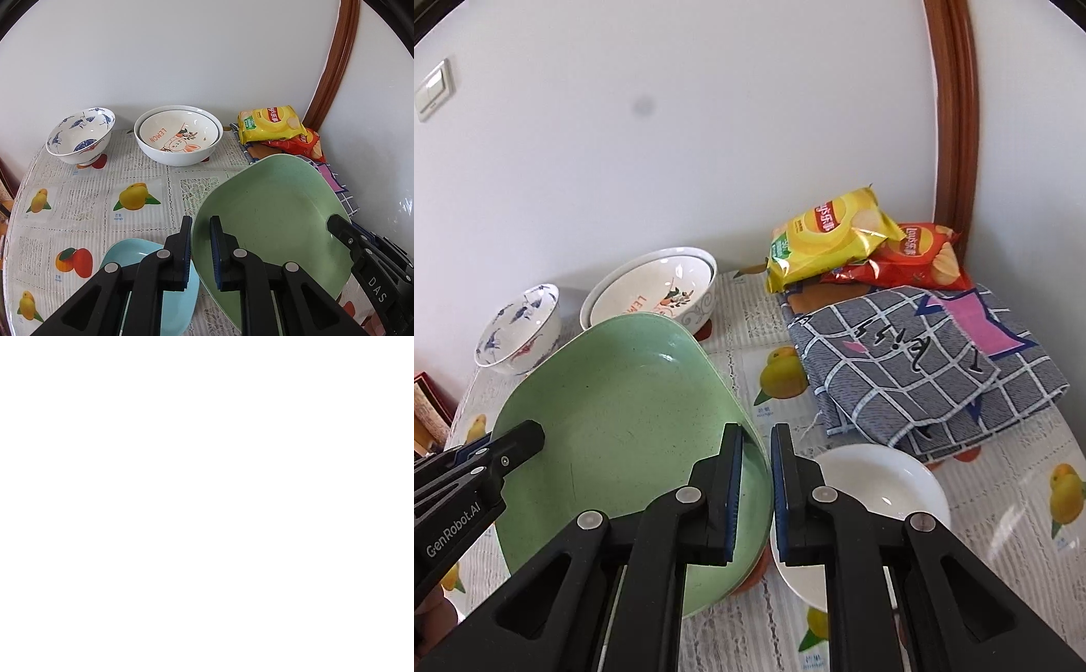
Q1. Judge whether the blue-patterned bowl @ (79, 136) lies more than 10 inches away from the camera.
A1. yes

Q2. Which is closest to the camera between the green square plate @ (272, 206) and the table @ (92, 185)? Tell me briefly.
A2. The green square plate is nearer the lens.

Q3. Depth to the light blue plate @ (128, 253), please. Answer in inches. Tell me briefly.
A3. I'd estimate 8.3 inches.

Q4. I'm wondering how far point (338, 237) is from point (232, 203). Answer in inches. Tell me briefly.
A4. Roughly 4.3 inches in a straight line.

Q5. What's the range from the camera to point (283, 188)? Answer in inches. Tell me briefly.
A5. Looks like 6.1 inches.

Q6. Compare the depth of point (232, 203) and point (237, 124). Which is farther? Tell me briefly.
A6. That would be point (237, 124).

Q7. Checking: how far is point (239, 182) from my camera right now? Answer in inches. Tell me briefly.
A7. That's 5.2 inches.

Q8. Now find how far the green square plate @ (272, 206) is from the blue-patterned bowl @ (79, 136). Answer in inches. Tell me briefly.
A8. Somewhere around 18.1 inches.

